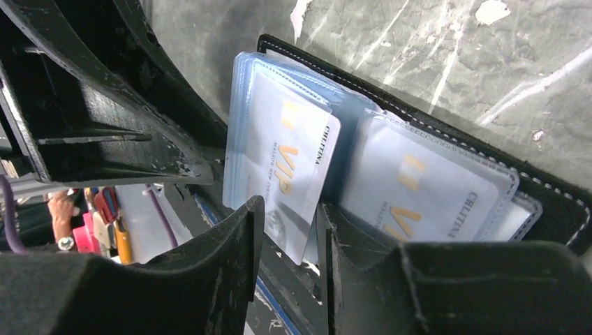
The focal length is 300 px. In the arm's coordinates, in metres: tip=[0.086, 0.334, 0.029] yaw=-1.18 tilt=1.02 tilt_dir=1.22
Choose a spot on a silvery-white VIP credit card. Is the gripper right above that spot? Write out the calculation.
Silvery-white VIP credit card: pixel (428, 193)
Going straight down, the gripper lands at: (289, 204)
Offset right in the image ≈ 0.064 m
Offset up in the image ≈ 0.021 m
Image right, in the arm's axes = (cos(yaw), sin(yaw)) = (cos(-1.18), sin(-1.18)) = (0.381, -0.925)
Image up, in the arm's axes = (-sin(yaw), cos(yaw)) = (0.925, 0.381)
Move = offset right × image right + offset up × image up = 0.064 × (0.381, -0.925) + 0.021 × (0.925, 0.381) = (0.044, -0.051) m
Target = tip + move = (0.086, 0.334) + (0.044, -0.051) = (0.130, 0.283) m
Distance to move = √(0.044² + (-0.051)²) = 0.067 m
Lined up (within 0.02 m)? 0.067 ≥ 0.02, so no
